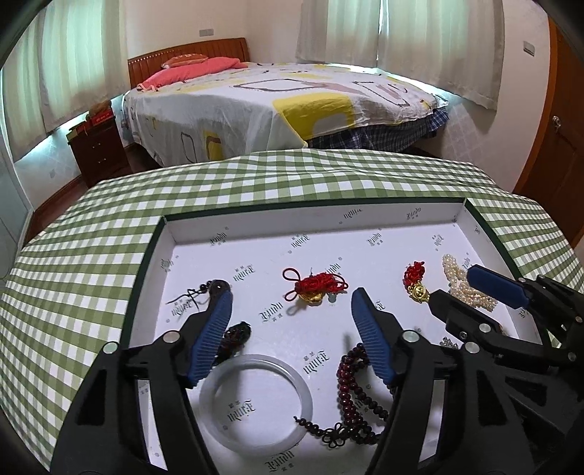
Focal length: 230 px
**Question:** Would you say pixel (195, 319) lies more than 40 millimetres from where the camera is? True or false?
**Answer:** true

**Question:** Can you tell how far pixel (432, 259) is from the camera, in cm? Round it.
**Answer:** 19

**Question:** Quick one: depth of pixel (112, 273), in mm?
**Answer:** 177

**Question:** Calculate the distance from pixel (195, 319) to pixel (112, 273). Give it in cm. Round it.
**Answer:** 17

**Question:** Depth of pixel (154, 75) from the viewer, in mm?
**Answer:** 1300

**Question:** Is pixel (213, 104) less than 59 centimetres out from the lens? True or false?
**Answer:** true

